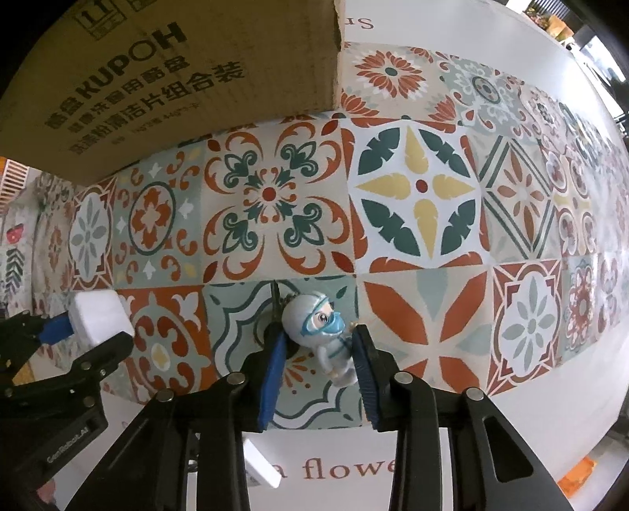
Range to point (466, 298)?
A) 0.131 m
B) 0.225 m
A)
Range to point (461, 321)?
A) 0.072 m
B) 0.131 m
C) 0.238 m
B)
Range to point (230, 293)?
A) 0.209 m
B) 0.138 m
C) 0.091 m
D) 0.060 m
B)
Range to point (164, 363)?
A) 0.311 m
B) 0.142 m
B)
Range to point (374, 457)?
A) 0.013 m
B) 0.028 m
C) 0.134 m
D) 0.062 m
C)
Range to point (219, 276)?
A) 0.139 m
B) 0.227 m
A)
